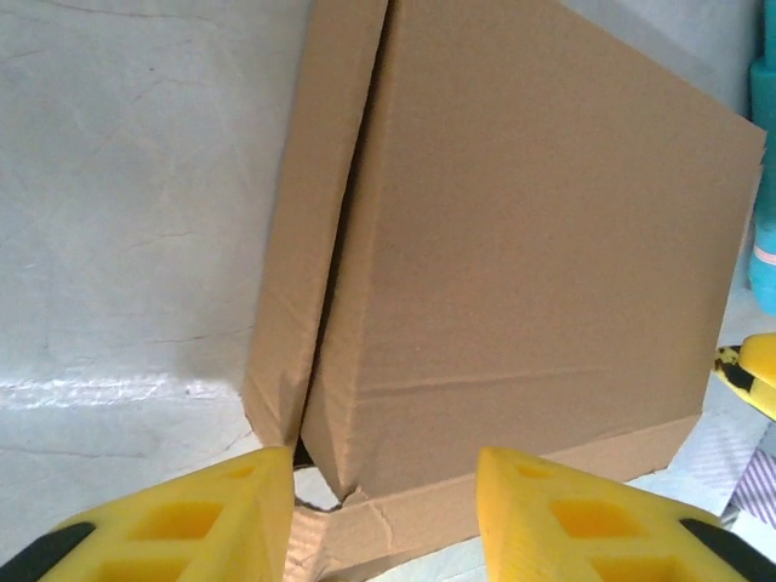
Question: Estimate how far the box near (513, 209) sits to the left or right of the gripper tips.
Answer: right 4 cm

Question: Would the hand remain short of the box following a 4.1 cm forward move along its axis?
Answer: yes

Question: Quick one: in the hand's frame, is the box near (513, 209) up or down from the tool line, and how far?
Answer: up 3 cm

